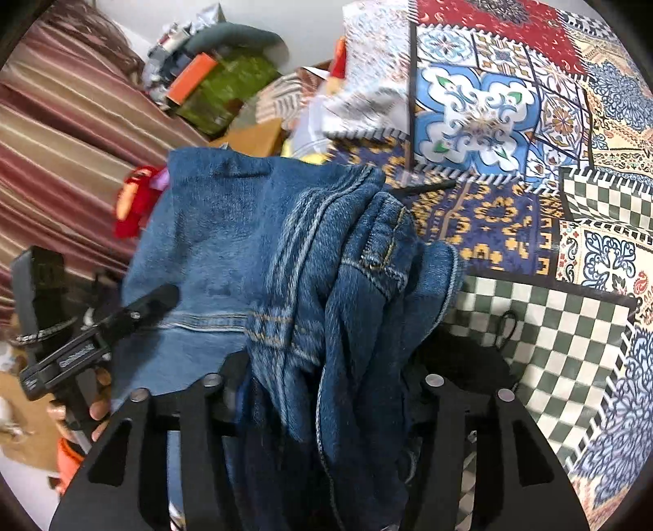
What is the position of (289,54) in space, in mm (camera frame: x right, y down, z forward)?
(-153, -1151, 967)

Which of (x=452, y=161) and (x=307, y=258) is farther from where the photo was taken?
(x=452, y=161)

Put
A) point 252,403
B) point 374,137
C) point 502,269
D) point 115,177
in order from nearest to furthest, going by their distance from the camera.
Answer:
point 252,403 → point 502,269 → point 374,137 → point 115,177

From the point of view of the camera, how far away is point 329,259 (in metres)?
0.078

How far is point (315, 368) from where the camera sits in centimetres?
7.6

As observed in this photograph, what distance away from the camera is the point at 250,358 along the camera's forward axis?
0.265 ft

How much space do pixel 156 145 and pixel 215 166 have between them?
1.432 metres

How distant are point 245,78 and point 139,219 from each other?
0.849 meters

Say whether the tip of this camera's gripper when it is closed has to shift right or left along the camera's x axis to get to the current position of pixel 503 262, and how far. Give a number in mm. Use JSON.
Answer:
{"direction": "right", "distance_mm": 111}

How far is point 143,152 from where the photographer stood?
106.0cm

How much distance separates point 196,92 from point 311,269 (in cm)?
127.0

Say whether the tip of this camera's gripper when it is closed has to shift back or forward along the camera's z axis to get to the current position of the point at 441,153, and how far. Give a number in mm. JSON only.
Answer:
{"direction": "forward", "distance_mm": 64}

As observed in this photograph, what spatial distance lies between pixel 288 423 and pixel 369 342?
0.038 meters

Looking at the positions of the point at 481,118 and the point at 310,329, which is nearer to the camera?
the point at 310,329

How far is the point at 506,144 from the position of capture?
158 millimetres

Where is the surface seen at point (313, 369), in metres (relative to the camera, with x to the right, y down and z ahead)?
(-0.002, 0.032, 0.076)

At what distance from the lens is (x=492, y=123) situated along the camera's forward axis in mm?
154

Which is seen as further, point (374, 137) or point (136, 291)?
point (374, 137)

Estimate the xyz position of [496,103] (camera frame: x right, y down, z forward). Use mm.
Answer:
(155, -144, 140)

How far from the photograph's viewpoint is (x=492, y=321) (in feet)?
0.396

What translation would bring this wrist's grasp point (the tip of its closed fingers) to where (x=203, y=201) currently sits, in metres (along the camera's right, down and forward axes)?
(-0.074, -0.079, 0.014)

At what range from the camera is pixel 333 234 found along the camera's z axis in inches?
3.09

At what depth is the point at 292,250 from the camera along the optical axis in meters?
0.078

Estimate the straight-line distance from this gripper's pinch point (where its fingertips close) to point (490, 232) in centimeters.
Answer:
12.6

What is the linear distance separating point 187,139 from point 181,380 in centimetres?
150.4

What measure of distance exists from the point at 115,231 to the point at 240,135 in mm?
632

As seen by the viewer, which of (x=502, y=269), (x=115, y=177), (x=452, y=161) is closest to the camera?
(x=502, y=269)
